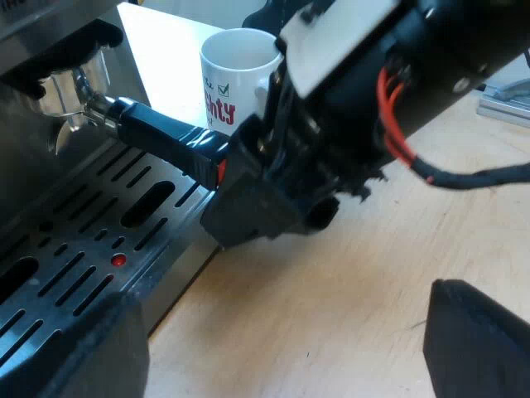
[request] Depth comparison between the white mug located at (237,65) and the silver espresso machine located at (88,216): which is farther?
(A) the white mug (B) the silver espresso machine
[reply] (A) the white mug
